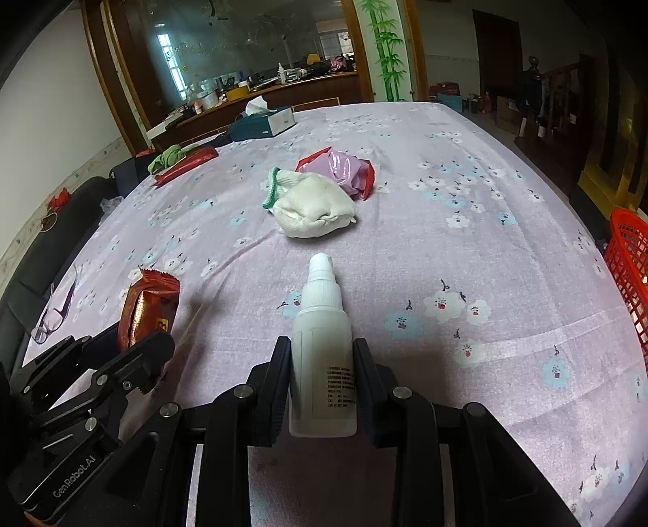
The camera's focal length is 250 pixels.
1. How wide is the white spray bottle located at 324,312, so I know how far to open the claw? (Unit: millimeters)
roughly 27 mm
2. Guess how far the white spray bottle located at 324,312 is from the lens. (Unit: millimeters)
roughly 114 mm
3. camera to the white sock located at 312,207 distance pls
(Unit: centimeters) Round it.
roughly 17 cm
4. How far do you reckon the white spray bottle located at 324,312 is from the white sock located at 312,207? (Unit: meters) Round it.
roughly 0.08 m
